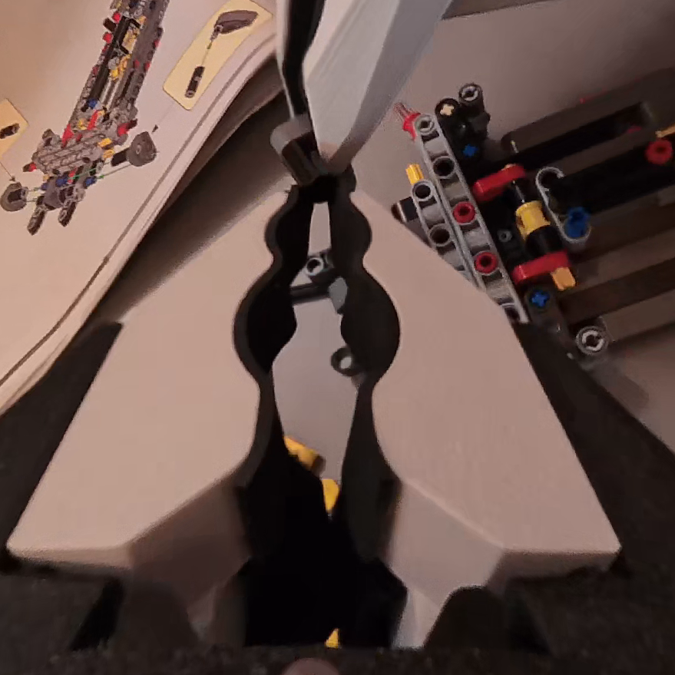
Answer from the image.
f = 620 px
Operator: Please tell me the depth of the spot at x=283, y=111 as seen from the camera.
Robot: 23 cm
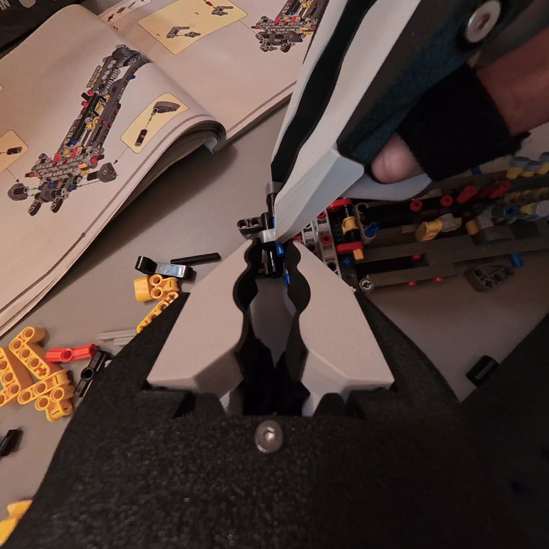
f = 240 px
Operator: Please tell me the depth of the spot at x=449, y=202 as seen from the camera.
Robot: 14 cm
